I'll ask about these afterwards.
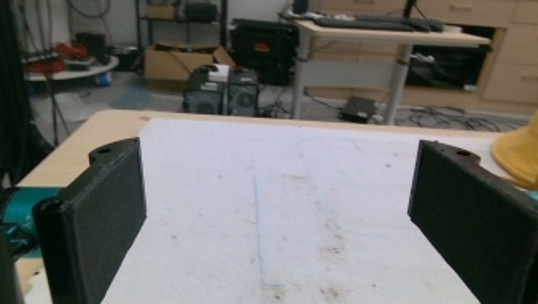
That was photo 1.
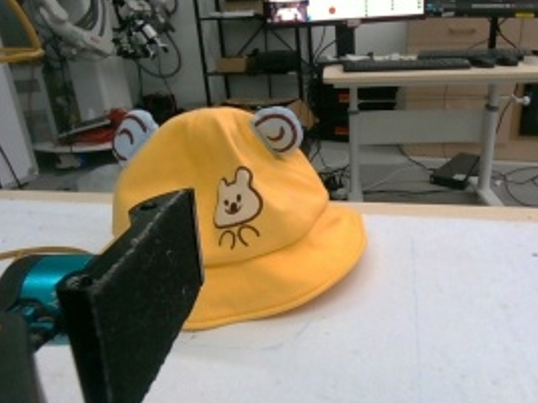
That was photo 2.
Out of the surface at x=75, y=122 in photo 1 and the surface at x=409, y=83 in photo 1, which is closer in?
The surface at x=75, y=122 in photo 1.

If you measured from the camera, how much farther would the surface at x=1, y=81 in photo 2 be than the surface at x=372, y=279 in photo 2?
Around 2.00 m.

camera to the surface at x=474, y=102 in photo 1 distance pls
Around 2.82 m.

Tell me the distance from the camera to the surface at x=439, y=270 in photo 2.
Around 0.34 m.

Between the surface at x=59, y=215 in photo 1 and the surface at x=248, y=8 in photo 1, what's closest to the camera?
The surface at x=59, y=215 in photo 1.

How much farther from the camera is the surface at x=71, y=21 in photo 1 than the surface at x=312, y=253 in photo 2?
2.65 m.

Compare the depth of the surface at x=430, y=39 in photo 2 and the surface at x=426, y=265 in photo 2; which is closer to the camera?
The surface at x=426, y=265 in photo 2.

